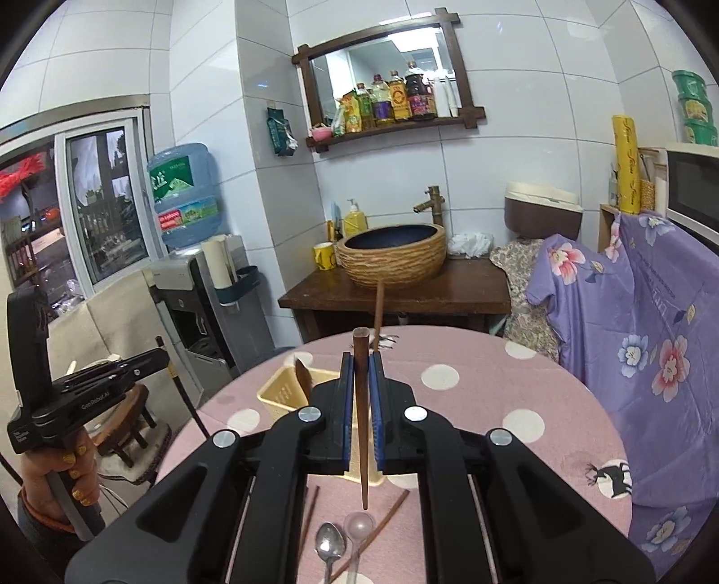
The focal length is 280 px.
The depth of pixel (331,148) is 1.138m.
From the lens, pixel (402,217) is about 1.167m away.
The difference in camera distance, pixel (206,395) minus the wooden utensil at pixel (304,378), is 0.823m.
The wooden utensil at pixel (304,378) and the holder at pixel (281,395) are 0.043m apart.
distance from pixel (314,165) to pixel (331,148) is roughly 0.120m
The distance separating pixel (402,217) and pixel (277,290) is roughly 0.613m.
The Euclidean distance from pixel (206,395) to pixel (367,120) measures 1.462m.
